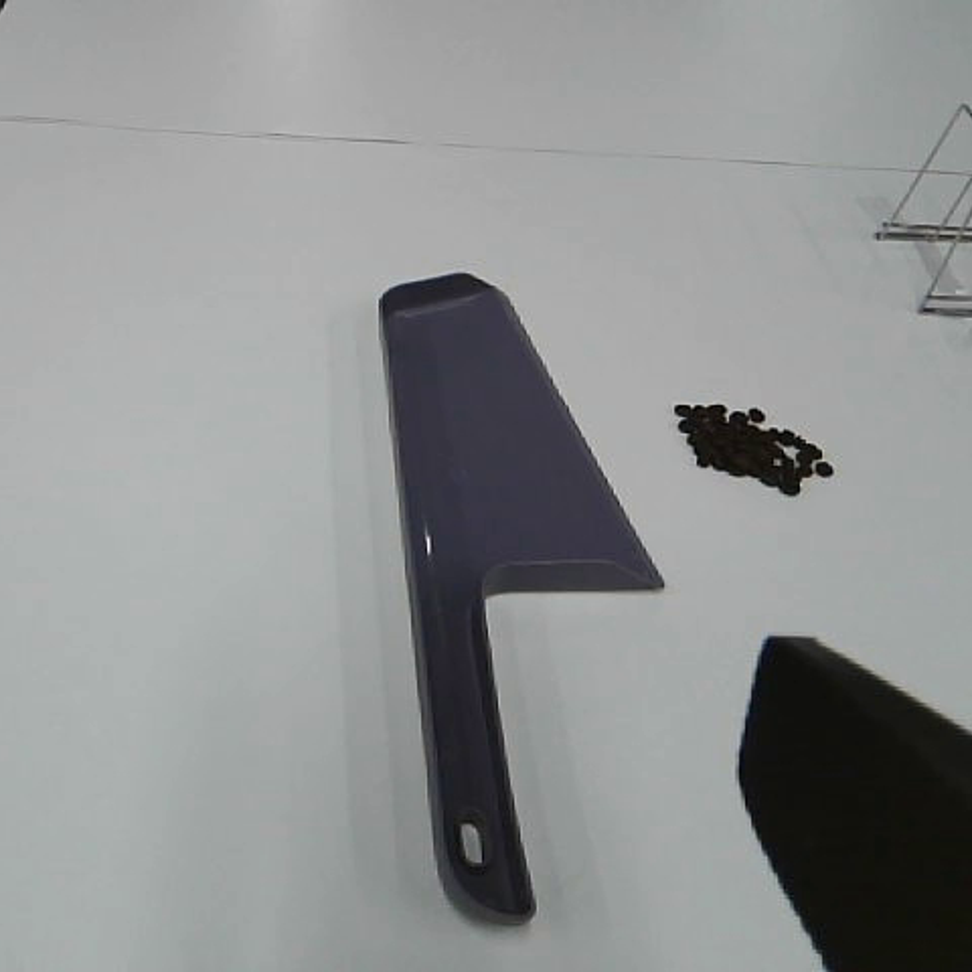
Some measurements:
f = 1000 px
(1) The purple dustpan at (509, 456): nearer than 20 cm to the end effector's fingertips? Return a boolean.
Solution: False
